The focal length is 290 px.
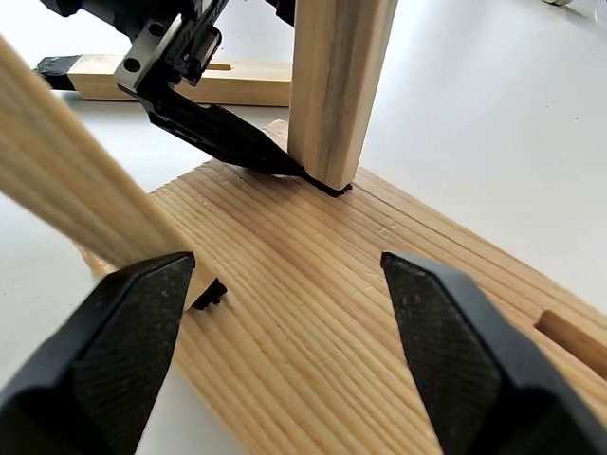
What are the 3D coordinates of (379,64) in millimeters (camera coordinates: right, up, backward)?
(34, 76, -123)

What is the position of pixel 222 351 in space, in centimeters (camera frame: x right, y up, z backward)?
(-3.1, -4.3, -11.6)

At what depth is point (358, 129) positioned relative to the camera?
14.5cm

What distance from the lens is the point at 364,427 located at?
0.102 meters

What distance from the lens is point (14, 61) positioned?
0.056 meters

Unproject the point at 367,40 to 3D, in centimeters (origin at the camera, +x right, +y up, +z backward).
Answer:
(2.7, 7.9, -11.2)

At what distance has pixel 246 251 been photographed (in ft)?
0.472

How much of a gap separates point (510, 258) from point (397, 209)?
0.058 metres

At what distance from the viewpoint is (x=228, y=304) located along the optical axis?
12.7 centimetres

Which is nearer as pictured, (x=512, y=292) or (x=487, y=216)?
(x=512, y=292)

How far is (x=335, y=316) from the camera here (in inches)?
4.93

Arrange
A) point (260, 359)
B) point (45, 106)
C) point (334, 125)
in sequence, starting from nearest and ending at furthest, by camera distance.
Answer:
point (45, 106), point (260, 359), point (334, 125)

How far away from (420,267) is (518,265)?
3.84 inches

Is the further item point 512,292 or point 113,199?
point 512,292

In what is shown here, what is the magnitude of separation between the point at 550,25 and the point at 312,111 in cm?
46.5

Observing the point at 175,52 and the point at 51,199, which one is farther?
the point at 175,52

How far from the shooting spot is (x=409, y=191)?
18.9 centimetres

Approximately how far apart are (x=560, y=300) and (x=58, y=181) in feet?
0.614

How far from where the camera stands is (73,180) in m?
0.069

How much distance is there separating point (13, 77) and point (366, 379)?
5.16 inches

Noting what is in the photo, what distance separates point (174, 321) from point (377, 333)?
0.080 metres

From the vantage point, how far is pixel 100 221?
7.7 centimetres

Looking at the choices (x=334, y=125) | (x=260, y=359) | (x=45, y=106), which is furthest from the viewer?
(x=334, y=125)
